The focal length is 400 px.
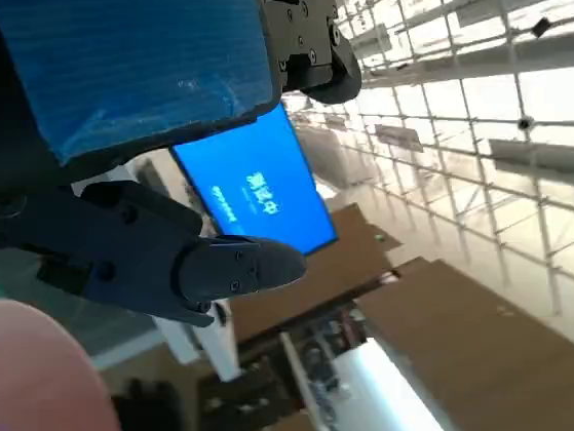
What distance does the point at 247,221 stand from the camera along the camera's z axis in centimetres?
114.5

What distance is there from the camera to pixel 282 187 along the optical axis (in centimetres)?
115.2

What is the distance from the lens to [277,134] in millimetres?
1119

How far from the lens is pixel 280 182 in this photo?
1.148 meters

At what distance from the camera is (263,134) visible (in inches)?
43.62

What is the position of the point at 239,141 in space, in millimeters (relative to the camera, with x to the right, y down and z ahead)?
(-128, -202, 1094)

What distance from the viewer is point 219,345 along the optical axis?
1235 mm

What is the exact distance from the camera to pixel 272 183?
1.143 metres

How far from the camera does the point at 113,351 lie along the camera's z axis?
1270 millimetres

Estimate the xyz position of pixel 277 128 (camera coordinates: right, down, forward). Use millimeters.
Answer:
(-26, -239, 1115)

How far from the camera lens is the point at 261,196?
1141 millimetres

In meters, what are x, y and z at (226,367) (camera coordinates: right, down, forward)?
(-0.192, 0.483, 1.265)
